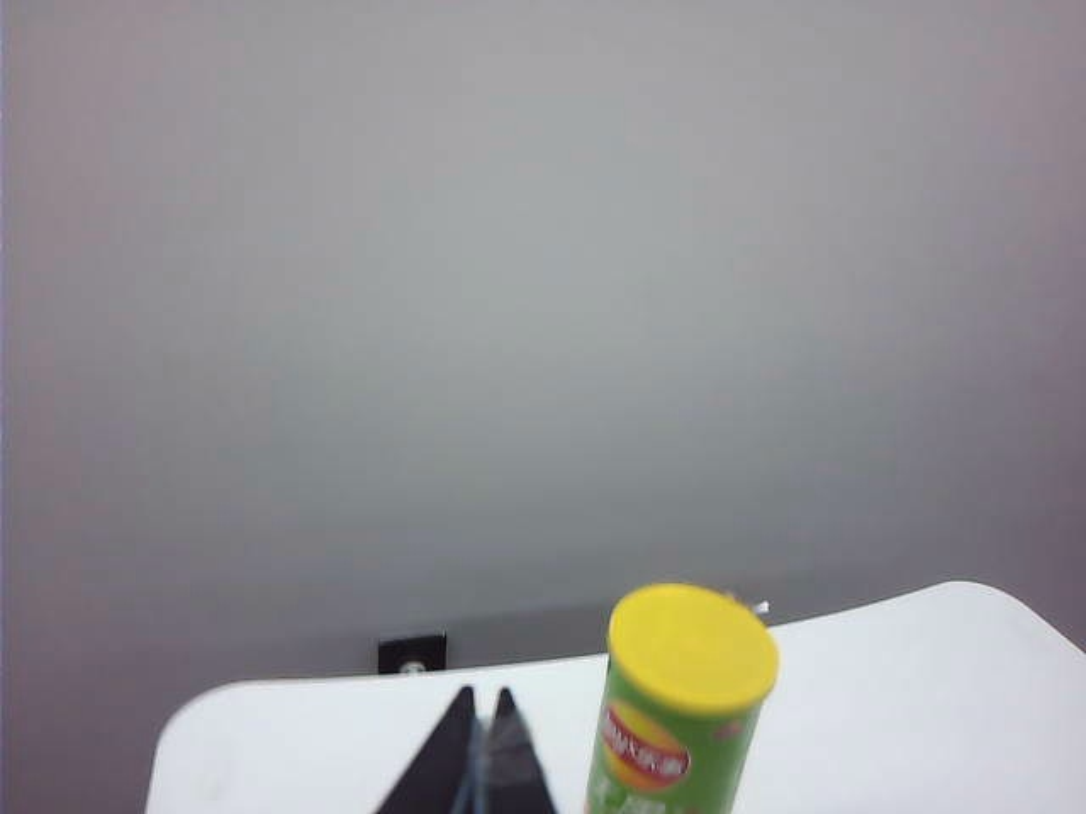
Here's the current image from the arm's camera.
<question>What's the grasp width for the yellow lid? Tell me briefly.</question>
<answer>Just about 7.0cm.</answer>
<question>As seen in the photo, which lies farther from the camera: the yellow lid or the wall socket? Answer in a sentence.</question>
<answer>The wall socket is the farther one.</answer>
